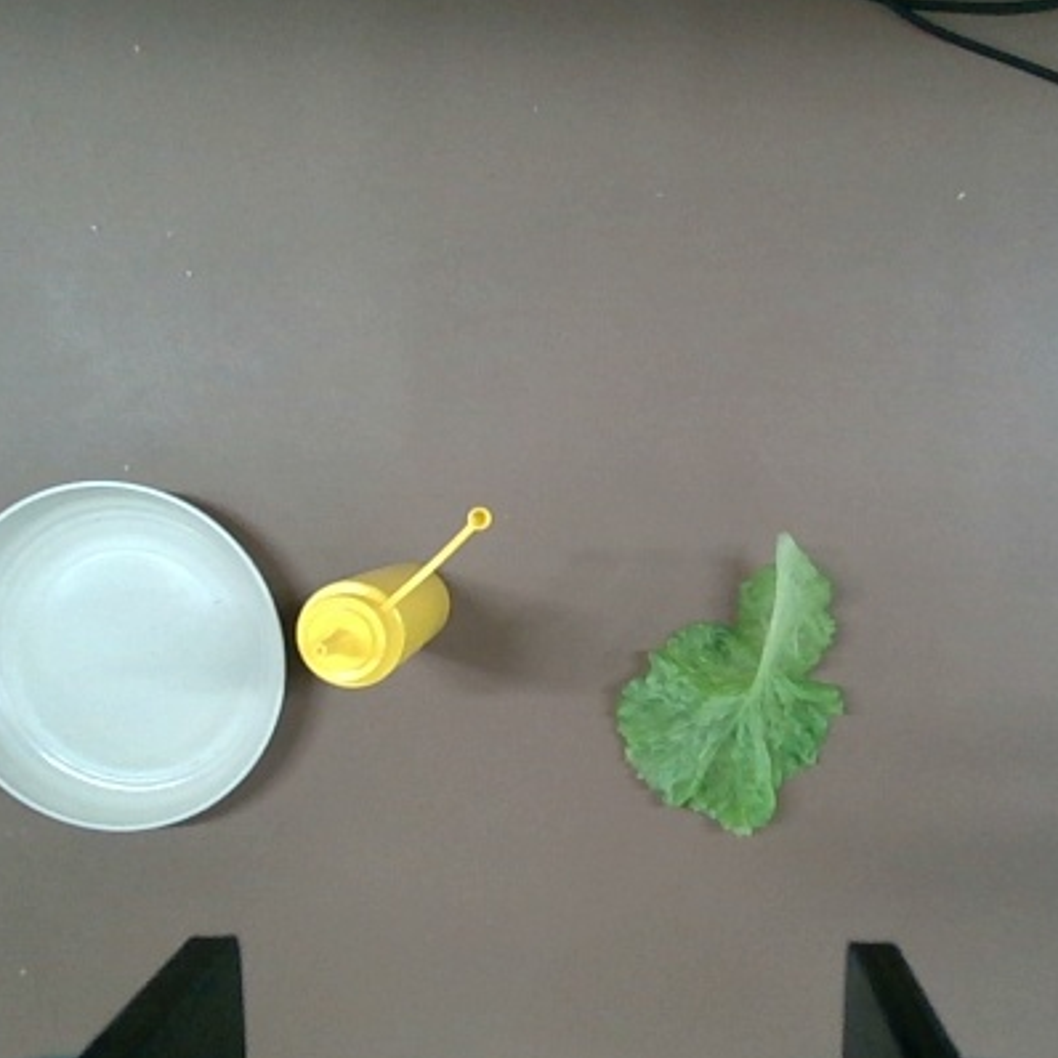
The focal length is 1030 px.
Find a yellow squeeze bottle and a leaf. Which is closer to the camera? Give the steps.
Yellow squeeze bottle: at (362, 626), depth ≈ 43.8 cm
Leaf: at (724, 719), depth ≈ 57.7 cm
Comparison: 43.8 < 57.7
Answer: yellow squeeze bottle
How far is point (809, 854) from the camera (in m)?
0.60
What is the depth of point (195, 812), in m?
0.58
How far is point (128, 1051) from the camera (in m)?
0.12
